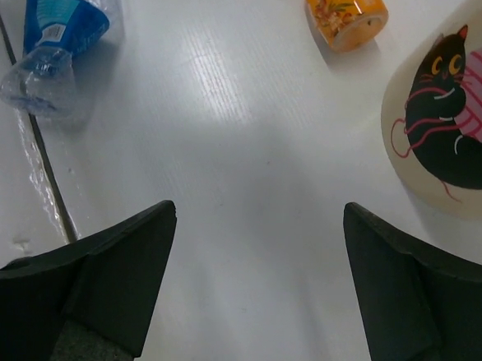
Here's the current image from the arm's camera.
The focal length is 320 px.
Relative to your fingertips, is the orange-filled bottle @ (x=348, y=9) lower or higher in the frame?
Higher
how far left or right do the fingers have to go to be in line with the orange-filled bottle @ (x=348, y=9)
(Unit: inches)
3.0 in right
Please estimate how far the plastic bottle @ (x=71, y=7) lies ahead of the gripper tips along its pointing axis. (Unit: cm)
20.5 cm
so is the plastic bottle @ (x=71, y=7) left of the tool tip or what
Yep
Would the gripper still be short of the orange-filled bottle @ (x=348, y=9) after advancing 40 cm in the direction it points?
Nope
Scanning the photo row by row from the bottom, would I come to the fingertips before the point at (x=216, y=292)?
Nope
